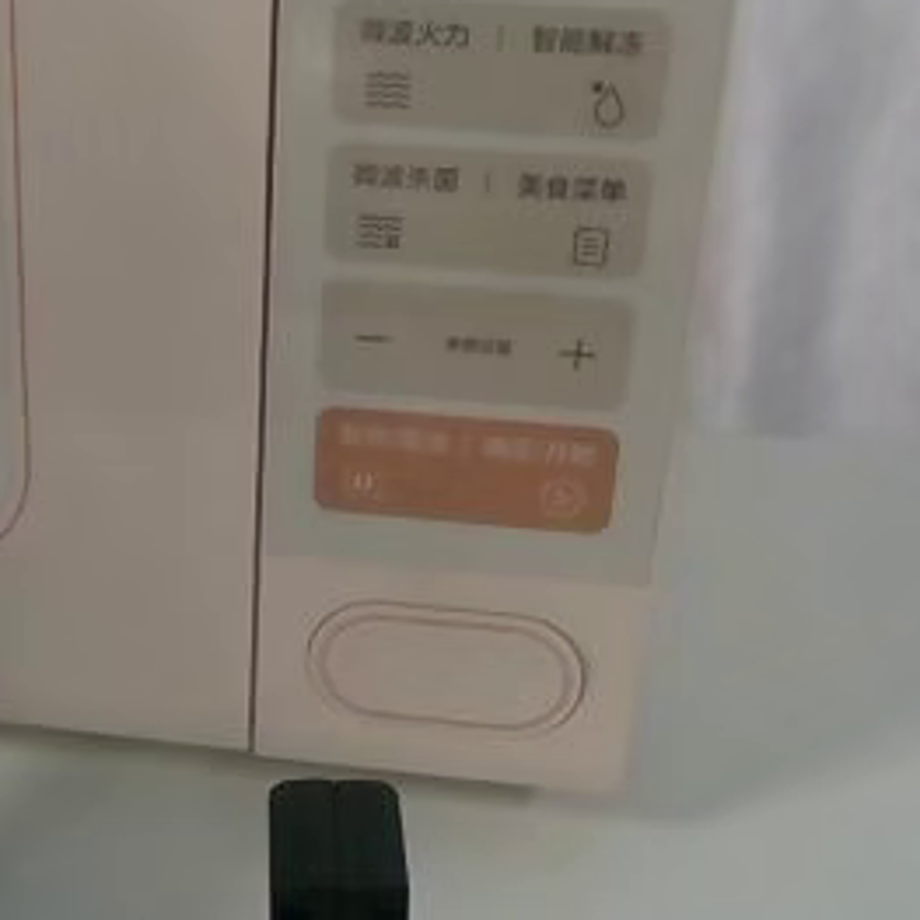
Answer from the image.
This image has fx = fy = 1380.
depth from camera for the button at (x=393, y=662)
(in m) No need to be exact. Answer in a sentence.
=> In this image, the depth of the button at (x=393, y=662) is roughly 0.29 meters.
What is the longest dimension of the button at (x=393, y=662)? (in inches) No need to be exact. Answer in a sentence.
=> Measured along its longest side, the button at (x=393, y=662) is about 2 inches.
